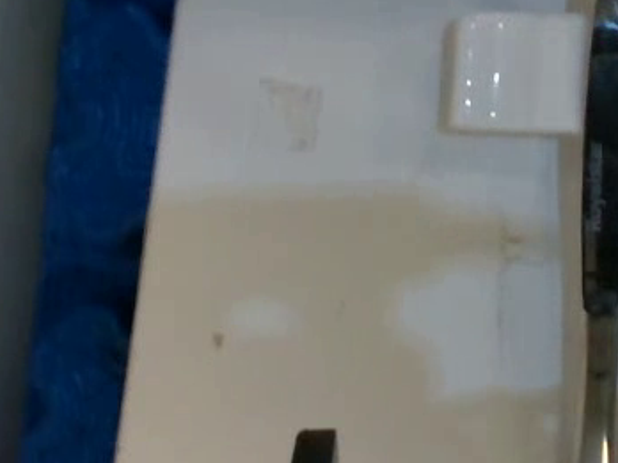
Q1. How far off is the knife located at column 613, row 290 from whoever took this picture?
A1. The knife located at column 613, row 290 sits 11.5 in from the camera.

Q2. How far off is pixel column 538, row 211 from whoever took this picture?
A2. Pixel column 538, row 211 sits 12.0 in from the camera.

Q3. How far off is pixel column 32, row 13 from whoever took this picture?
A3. Pixel column 32, row 13 sits 23.8 in from the camera.

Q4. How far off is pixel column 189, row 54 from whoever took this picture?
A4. Pixel column 189, row 54 sits 12.9 in from the camera.

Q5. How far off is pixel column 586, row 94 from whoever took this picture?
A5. Pixel column 586, row 94 sits 11.2 in from the camera.

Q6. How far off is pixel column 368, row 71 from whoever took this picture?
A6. Pixel column 368, row 71 sits 12.4 in from the camera.

